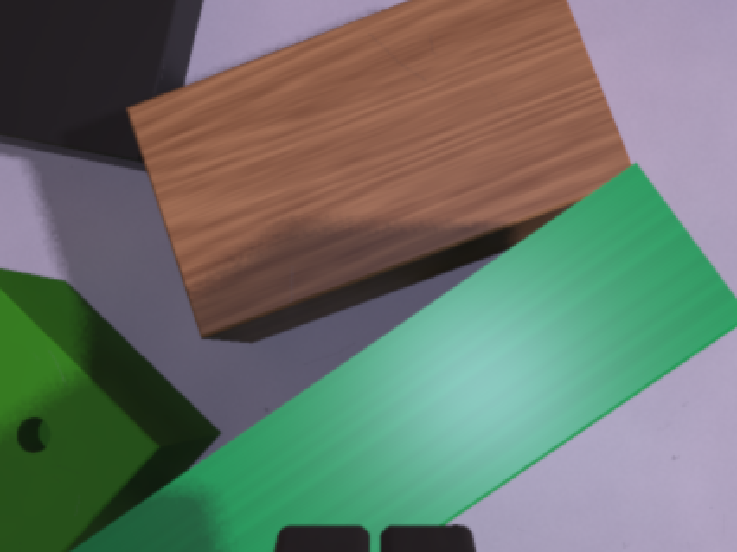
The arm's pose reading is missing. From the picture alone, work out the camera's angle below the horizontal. 81°
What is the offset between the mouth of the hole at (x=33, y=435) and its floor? 10 millimetres
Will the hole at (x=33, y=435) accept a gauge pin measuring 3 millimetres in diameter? yes
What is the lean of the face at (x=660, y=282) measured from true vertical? 90°
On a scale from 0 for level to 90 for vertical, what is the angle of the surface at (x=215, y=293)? 0°
